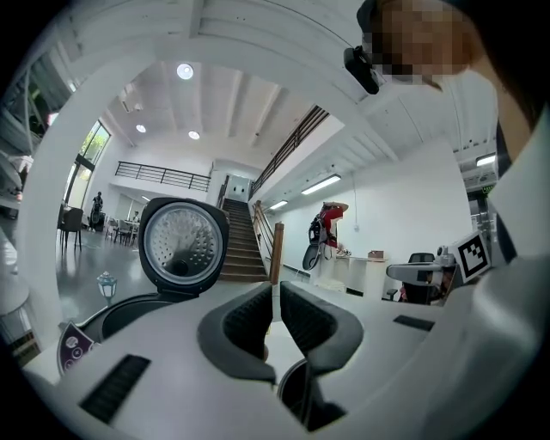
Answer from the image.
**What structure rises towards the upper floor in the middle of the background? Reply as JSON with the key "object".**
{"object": "staircase"}

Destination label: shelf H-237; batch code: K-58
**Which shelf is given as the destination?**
H-237

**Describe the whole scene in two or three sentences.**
A wide fisheye view looks past a pair of dark gripper jaws into a bright, white-walled hall with a staircase and a railed upper level. A dark appliance with its round-plated lid standing open is on the left, and a person with a blurred face leans in at the top right. Tables and chairs can be seen in the background.

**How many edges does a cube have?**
A cube has twelve edges.

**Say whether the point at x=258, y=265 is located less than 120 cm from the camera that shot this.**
no

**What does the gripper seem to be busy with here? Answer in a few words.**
Using a kitchen appliance, probably a cooker

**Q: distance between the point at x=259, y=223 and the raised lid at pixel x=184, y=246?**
About 374 cm.

